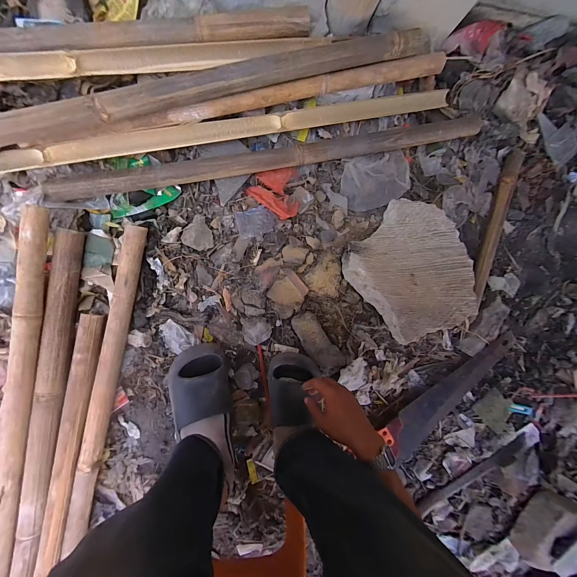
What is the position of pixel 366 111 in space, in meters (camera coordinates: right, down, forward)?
(0.171, -0.391, 0.614)

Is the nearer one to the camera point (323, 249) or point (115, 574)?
point (115, 574)

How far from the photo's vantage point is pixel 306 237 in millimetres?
642

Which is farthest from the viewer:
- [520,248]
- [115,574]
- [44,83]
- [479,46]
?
[520,248]

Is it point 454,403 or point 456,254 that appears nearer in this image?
point 456,254

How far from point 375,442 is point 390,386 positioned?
0.225 m

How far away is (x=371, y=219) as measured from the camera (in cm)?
65.1

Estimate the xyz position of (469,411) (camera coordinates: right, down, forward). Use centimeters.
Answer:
(47.0, 32.1, 72.5)

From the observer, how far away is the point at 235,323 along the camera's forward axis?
0.626 metres

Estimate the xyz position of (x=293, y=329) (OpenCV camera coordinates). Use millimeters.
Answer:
(11, 93, 634)

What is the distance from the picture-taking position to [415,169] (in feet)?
2.186

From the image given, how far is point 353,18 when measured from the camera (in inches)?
20.92

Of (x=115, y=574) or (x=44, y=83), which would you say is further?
(x=44, y=83)

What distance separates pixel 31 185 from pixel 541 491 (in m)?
1.457

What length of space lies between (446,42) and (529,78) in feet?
0.670

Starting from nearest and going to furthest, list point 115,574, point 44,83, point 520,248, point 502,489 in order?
point 115,574 < point 44,83 < point 520,248 < point 502,489

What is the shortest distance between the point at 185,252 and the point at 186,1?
19.32 inches

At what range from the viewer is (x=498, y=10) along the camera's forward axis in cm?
58.7

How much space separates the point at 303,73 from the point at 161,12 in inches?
11.96

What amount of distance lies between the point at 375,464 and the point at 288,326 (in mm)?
308

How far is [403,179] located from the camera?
62.4 centimetres

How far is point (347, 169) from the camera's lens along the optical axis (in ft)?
2.059

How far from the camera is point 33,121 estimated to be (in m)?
0.465
